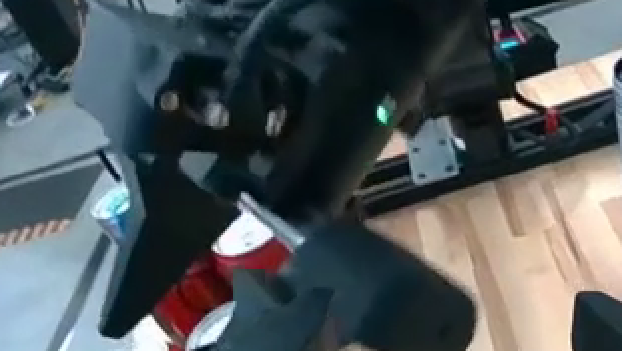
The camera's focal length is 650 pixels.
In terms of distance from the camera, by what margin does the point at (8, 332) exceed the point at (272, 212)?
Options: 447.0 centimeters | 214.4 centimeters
214.4 centimeters

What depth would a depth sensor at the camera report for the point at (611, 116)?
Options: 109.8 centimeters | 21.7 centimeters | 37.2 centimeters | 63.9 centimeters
63.9 centimeters

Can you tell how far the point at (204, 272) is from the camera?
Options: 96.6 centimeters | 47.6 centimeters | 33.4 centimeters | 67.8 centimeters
47.6 centimeters

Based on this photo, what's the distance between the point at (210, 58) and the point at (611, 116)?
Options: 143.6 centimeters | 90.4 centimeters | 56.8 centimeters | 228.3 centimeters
56.8 centimeters

